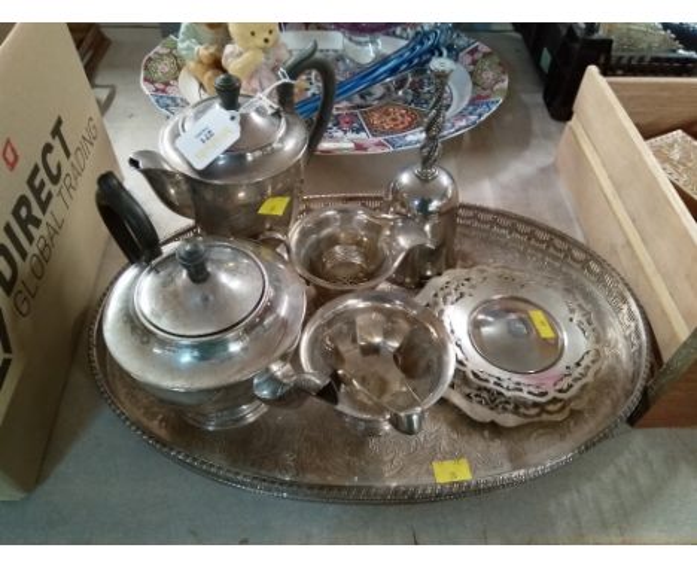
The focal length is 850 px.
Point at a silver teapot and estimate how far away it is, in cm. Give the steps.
Location: (201, 316)
Edges: (97, 188), (279, 402)
Apparent size = sqrt((279 - 97)^2 + (402 - 188)^2) = 281 px
Real size ≈ 21.1 cm
Distance = focal length * real size / apparent size = 850 * 21.1 / 281 = 63.8 cm
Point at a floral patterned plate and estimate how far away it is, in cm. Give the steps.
Location: (368, 110)
Edges: (142, 84), (502, 99)
Apparent size = sqrt((502 - 142)^2 + (99 - 84)^2) = 360 px
Real size ≈ 44.5 cm
Distance = focal length * real size / apparent size = 850 * 44.5 / 360 = 105.1 cm
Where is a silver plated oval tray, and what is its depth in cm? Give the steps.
Location: (447, 432)
Edges: (166, 455), (648, 334)
Apparent size = sqrt((648 - 166)^2 + (455 - 334)^2) = 497 px
Real size ≈ 42.3 cm
Distance = focal length * real size / apparent size = 850 * 42.3 / 497 = 72.3 cm
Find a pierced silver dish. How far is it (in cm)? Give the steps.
Location: (517, 332)
Edges: (429, 282), (593, 377)
Apparent size = sqrt((593 - 429)^2 + (377 - 282)^2) = 190 px
Real size ≈ 17.4 cm
Distance = focal length * real size / apparent size = 850 * 17.4 / 190 = 77.8 cm
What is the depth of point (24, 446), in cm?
71.5
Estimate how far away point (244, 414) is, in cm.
72.7
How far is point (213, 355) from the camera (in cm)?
63.0
